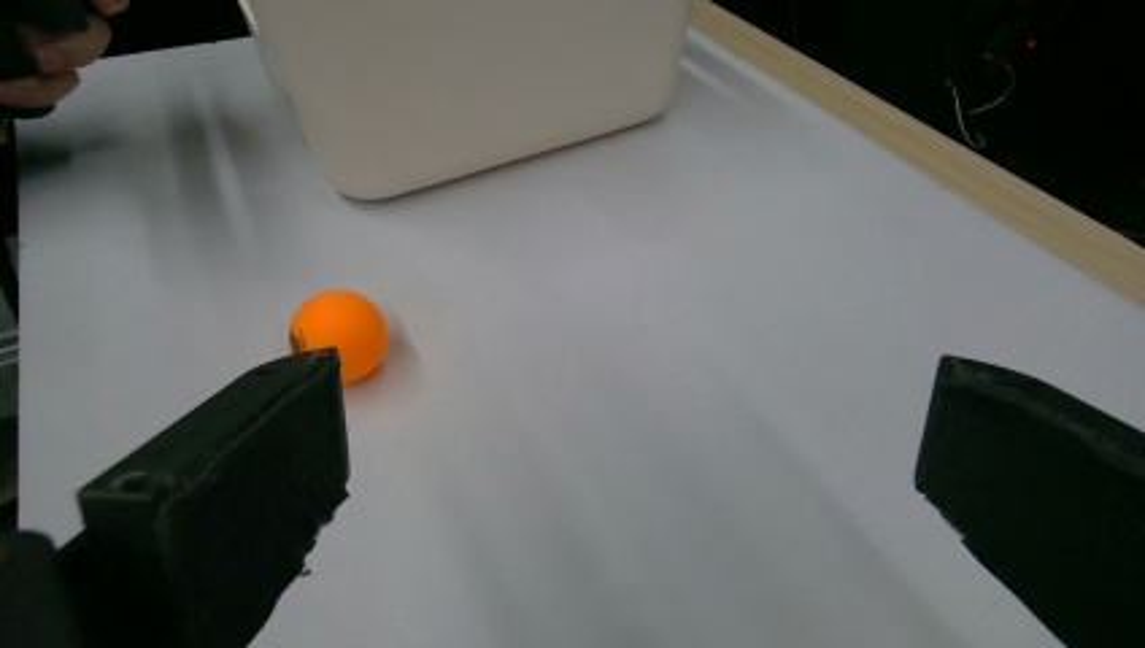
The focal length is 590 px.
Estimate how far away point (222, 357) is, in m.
0.27
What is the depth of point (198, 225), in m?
0.33
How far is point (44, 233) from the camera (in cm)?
31.6
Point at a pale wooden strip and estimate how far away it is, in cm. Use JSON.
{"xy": [933, 147], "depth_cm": 43.5}
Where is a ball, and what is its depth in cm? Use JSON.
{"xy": [338, 333], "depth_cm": 23.8}
